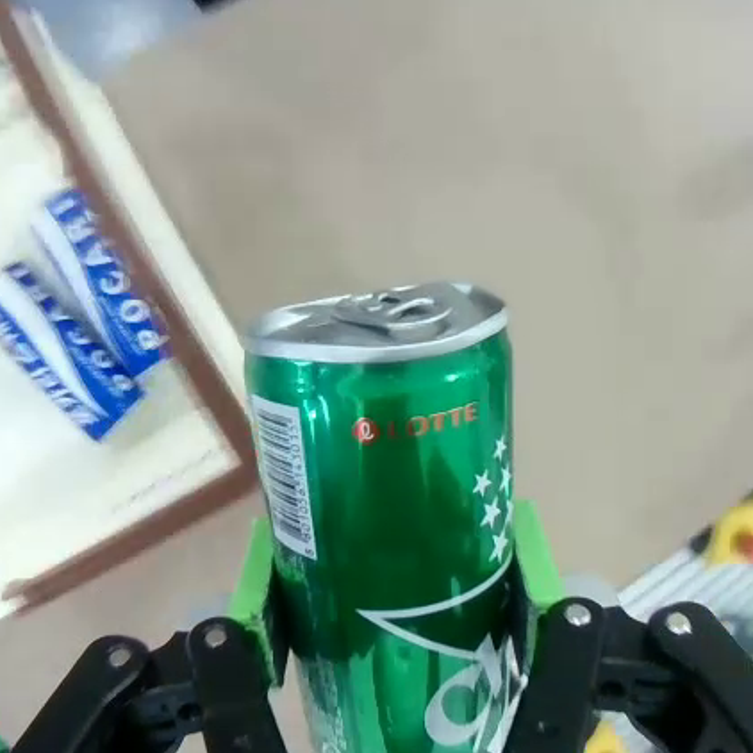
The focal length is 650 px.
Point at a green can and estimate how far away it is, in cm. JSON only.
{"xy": [380, 391], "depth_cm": 9.9}
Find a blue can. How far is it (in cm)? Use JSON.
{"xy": [79, 373], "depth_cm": 39.0}
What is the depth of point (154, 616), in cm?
48.3
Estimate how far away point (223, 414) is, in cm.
26.1
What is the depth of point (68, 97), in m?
0.228
